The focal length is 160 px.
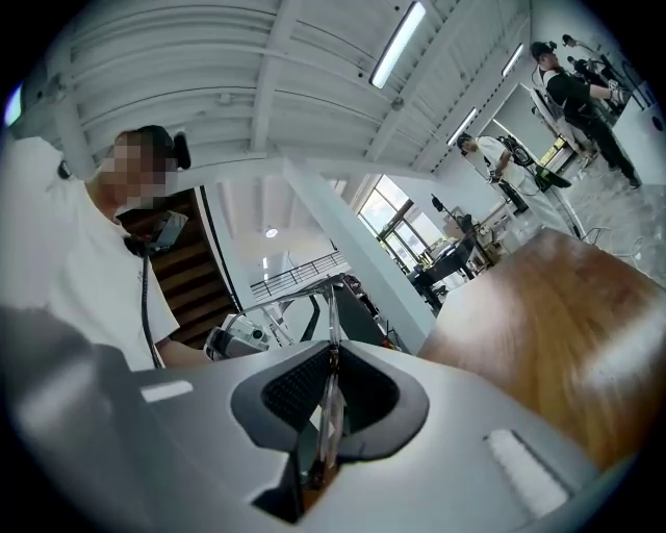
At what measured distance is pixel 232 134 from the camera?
3.807 ft

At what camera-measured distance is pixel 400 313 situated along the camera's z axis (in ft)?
3.390

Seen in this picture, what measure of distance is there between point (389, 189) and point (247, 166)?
5.568 meters

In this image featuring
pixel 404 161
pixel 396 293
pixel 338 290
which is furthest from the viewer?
pixel 404 161

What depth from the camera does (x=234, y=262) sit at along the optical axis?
0.978 m

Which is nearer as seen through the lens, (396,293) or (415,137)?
(396,293)

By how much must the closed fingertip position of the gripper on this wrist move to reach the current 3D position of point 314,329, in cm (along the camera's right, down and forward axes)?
(-15.6, 48.0, 107.4)

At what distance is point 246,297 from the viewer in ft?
2.924

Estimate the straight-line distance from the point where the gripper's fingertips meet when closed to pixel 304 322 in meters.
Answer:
1.207

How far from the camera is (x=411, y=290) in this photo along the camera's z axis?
3.532 feet

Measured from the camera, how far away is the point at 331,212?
124.1 centimetres

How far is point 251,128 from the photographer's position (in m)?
1.217

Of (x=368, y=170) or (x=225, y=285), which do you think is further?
(x=368, y=170)

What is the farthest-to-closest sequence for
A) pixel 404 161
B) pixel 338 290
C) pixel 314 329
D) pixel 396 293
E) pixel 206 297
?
pixel 404 161, pixel 206 297, pixel 338 290, pixel 314 329, pixel 396 293

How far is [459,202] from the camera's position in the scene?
156.83 inches

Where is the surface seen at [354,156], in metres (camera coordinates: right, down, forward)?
(0.307, -1.710, 2.239)

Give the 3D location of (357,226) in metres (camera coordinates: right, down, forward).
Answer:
(0.178, -0.289, 1.229)

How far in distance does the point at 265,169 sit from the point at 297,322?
1.615m

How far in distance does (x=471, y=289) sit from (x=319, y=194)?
1269mm

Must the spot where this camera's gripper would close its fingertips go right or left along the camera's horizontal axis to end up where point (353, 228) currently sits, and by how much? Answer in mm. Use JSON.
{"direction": "right", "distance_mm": 147}

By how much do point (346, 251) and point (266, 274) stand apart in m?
6.280

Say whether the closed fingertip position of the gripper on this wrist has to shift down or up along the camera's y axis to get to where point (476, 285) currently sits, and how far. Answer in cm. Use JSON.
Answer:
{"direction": "down", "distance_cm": 5.4}

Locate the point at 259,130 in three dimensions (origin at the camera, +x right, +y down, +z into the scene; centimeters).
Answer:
(-72.0, -125.5, 114.0)

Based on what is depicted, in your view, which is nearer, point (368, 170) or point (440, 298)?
point (440, 298)

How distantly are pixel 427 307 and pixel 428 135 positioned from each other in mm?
3858

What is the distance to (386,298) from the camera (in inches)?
42.92

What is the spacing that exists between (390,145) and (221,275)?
3.530 meters
